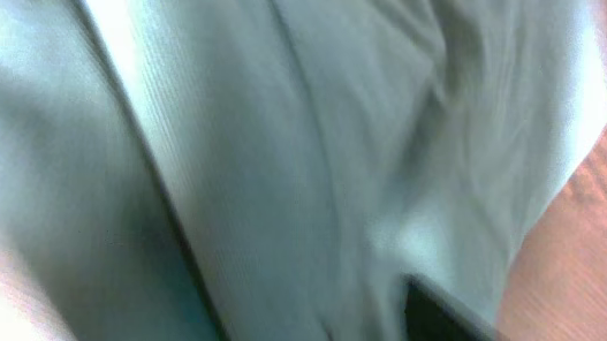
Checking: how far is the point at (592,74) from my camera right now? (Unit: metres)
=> 0.256 metres
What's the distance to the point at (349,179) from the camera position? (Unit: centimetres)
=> 27.0 centimetres
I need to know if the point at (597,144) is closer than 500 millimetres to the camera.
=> Yes
